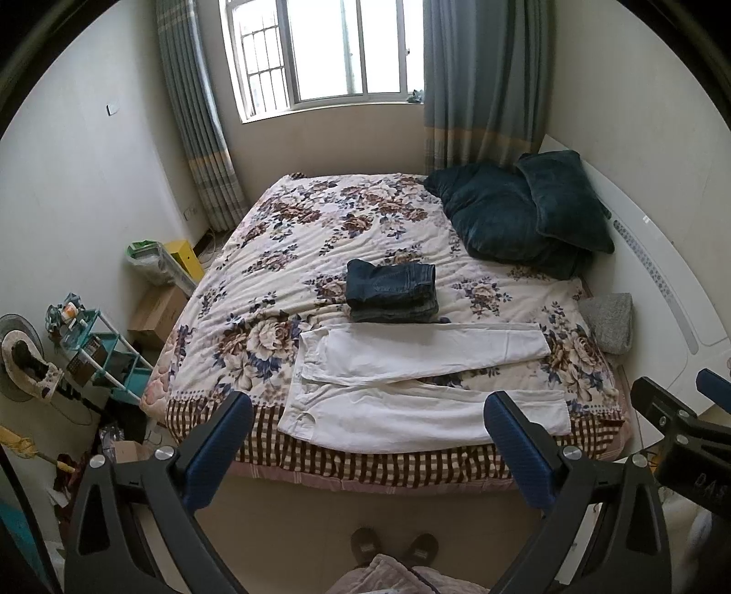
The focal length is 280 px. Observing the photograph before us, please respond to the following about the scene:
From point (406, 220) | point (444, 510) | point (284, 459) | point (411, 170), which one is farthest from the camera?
point (411, 170)

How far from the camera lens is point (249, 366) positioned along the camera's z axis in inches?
31.79

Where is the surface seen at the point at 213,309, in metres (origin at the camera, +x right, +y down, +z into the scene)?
(-0.636, -0.005, 1.013)

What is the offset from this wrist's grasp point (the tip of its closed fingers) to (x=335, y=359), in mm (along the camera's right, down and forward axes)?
(-100, 107, 667)

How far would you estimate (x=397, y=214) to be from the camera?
1.313 meters

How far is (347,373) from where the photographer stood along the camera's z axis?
0.764 meters

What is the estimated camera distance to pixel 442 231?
118.3 cm

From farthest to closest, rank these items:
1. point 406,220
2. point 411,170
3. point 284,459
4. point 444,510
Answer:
point 411,170 > point 406,220 > point 444,510 > point 284,459

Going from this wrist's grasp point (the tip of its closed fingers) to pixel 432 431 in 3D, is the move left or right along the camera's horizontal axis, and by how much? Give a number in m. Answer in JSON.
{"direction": "right", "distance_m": 0.154}

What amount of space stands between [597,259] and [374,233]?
101.2 cm

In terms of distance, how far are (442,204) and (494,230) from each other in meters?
0.397

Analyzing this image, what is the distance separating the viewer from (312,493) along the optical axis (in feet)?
3.147

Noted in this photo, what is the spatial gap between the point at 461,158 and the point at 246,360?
164.9 cm

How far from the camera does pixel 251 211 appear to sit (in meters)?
1.555

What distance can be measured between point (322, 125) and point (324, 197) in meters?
0.701

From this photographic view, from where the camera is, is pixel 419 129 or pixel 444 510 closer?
pixel 444 510

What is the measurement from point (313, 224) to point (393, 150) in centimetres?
96.8

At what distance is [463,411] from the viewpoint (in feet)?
2.147

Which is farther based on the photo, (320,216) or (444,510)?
(320,216)

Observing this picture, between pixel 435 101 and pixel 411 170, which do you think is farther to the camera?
pixel 411 170

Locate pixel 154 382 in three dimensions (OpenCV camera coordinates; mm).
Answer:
(-840, 279, 827)

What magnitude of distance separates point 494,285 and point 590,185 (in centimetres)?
63.3

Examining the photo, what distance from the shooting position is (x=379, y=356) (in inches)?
31.60

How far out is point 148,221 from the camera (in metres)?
1.648

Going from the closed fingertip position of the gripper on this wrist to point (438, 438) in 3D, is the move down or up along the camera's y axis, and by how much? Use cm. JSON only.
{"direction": "down", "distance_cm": 27.4}

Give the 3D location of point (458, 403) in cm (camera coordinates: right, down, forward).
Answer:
(23.5, 24.5, 68.5)

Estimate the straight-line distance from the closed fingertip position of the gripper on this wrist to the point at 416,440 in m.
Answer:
0.570
